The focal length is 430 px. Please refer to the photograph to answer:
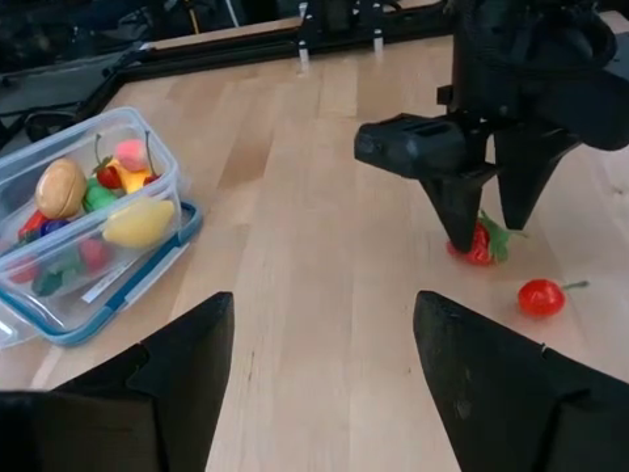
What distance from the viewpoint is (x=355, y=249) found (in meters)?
0.339

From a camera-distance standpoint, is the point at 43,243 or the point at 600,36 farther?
the point at 43,243

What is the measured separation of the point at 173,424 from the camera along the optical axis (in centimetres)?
6.5

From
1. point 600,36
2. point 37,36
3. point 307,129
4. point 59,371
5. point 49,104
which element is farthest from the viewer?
point 37,36

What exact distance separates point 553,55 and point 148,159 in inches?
11.89

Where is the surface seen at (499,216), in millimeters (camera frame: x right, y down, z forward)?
(144, -15, 344)

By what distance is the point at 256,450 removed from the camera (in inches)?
9.36

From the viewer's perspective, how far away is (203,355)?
80mm

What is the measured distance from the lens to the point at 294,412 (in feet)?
0.823

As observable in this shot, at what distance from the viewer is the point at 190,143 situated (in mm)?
500

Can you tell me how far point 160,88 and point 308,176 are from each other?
0.353 meters

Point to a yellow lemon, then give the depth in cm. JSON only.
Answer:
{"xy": [138, 223], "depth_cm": 32.8}

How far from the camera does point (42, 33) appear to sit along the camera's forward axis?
118.62 inches

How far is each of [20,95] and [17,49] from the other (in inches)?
16.44

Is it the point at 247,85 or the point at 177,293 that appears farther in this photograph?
the point at 247,85

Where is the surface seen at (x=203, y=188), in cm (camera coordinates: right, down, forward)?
(-11.5, -4.9, 43.1)

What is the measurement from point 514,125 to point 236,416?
23.8cm

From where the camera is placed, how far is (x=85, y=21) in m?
2.861
